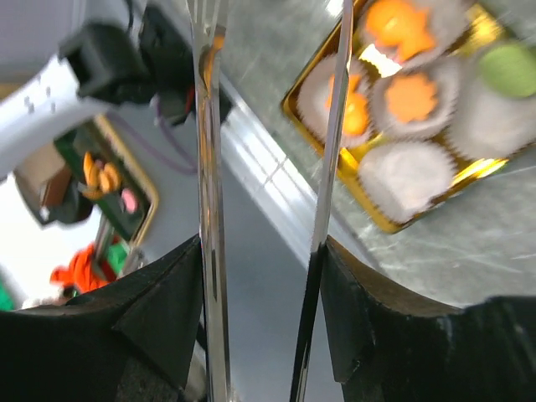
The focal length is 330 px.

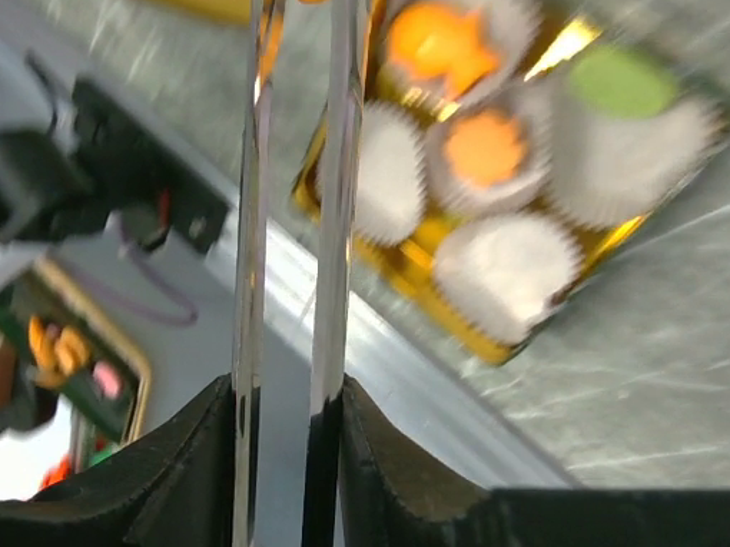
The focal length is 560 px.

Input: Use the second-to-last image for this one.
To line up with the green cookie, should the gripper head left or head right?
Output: right
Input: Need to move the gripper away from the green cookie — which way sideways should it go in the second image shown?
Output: left
